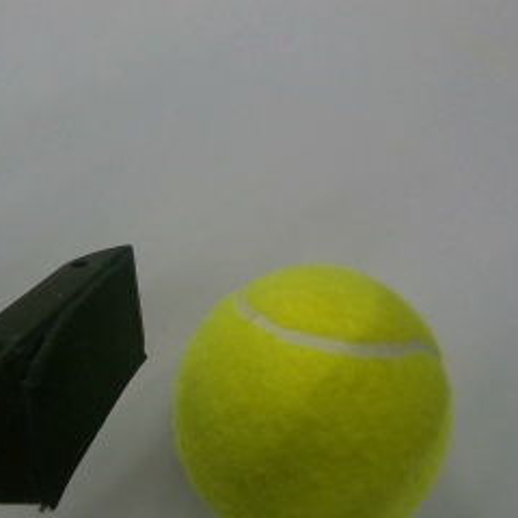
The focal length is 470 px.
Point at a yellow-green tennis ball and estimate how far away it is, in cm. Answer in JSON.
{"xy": [314, 415], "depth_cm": 8.6}
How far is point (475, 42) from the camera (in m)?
0.25
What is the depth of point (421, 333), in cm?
10.5
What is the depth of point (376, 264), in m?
0.18
